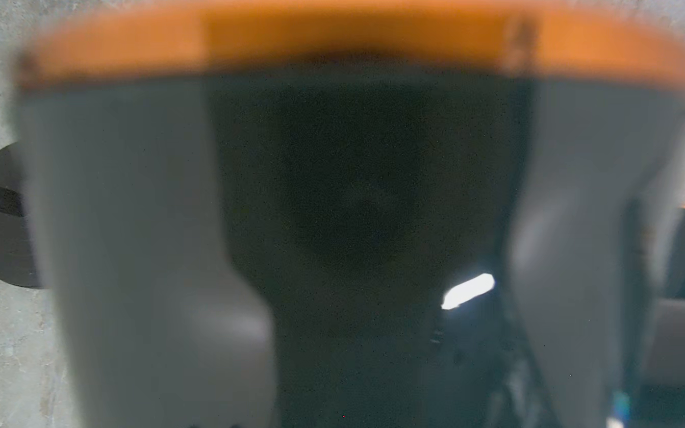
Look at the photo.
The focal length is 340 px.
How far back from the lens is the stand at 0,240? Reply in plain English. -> Depth: 26.2 centimeters.
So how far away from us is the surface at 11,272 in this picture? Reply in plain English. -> It's roughly 25.9 centimeters from the lens.
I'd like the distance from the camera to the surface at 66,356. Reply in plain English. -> Maybe 25.5 centimeters.
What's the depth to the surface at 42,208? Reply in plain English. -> Around 23.5 centimeters.
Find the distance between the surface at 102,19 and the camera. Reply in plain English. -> That's 28.7 centimeters.
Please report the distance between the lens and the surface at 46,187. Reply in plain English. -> The depth is 23.5 centimeters.
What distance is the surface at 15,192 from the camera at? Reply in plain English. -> Somewhere near 26.1 centimeters.
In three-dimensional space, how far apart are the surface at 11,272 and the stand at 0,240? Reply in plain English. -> Close to 2.4 centimeters.
